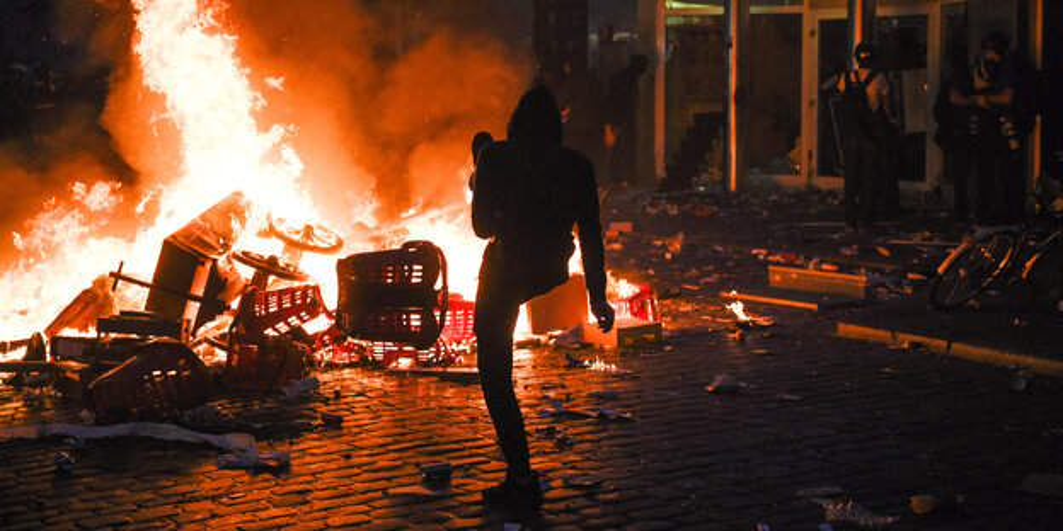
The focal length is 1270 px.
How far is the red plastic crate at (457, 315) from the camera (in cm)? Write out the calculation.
Opposite edges: (459, 293), (450, 343)
Physical span ≈ 38.8 cm
Span in pixels = √((459 - 450)² + (343 - 293)²) = 51 px
Distance from the camera = focal length × physical span / span in pixels = 1270 × 38.8 / 51 = 966.2 cm
